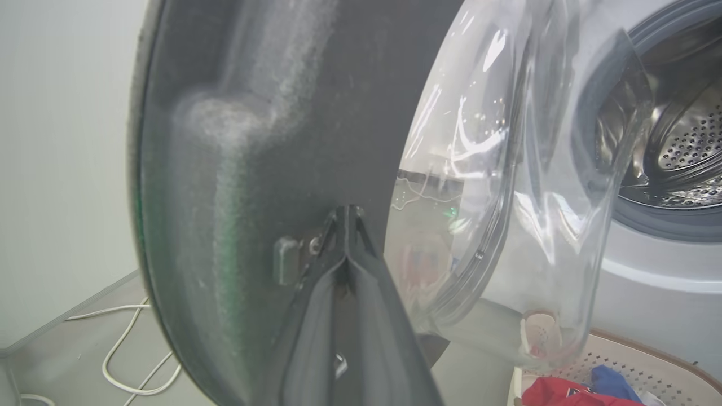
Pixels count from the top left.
Q: Can you see whether pixel x=91, y=273 or pixel x=562, y=373 is farther from the camera?
A. pixel x=562, y=373
B. pixel x=91, y=273
A: B
Q: Where along the depth axis is the pale wall at x=57, y=170, counting from the camera?
A. 56.8 centimetres
B. 105.6 centimetres
C. 30.6 centimetres
A: A
Q: depth from camera for pixel x=607, y=383
A. 44.0 centimetres
B. 64.1 centimetres
A: A
Q: How far from the pale wall at x=57, y=170 is pixel x=99, y=38?
A. 29.7 centimetres
B. 15.6 centimetres
A: A
